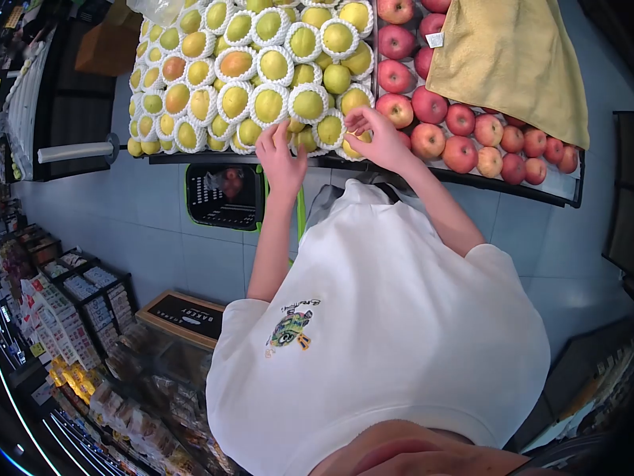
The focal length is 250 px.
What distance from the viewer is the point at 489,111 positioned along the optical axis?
0.427 m

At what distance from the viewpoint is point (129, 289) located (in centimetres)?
204.8

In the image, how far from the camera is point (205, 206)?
1375mm

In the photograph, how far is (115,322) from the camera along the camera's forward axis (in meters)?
1.769

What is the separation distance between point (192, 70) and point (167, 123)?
0.164 metres

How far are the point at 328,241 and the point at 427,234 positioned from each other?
0.180 m

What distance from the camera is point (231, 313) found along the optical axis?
397 millimetres

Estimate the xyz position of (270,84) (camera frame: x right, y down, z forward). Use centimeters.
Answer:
(-8.8, -30.2, 40.8)

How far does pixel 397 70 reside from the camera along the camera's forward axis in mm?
383

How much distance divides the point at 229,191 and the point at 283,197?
1218 mm

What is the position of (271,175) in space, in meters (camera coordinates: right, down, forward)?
(-0.086, -0.120, 0.453)

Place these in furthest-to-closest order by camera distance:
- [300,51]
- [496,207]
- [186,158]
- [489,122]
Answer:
[496,207]
[186,158]
[489,122]
[300,51]

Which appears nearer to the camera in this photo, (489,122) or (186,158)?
(489,122)

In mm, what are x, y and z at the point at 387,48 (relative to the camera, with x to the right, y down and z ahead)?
(148, -369, 362)

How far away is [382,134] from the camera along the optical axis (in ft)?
1.203

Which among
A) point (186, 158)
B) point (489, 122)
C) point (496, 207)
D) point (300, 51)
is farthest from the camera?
point (496, 207)

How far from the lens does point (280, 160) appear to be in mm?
433

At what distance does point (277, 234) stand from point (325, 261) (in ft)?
0.492

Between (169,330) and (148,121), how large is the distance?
142.1cm

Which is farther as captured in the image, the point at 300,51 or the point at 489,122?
the point at 489,122

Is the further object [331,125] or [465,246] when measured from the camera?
[331,125]

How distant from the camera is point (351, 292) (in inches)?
11.11

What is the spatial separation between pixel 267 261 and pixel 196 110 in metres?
0.384
